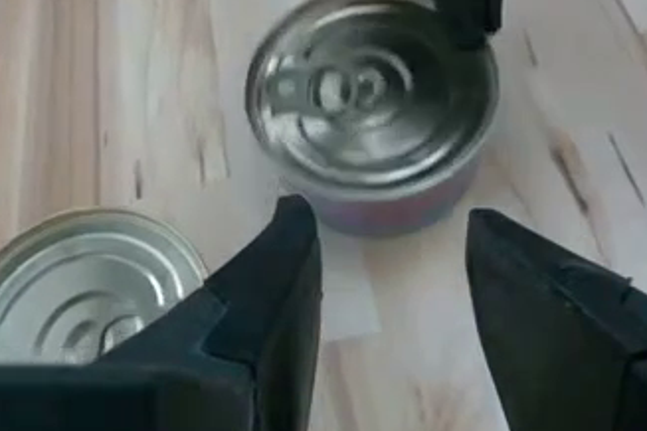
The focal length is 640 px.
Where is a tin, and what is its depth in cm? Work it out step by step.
Location: (372, 99)
Opposite edges: (301, 191), (443, 23)
Apparent span = sqrt((443 - 301)^2 + (191 - 23)^2) = 220 px
Physical span ≈ 7.6 cm
Distance from the camera = focal length * physical span / apparent span = 640 * 7.6 / 220 = 22.1 cm
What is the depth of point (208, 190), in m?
0.25
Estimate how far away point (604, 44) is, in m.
0.26
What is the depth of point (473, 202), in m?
0.23
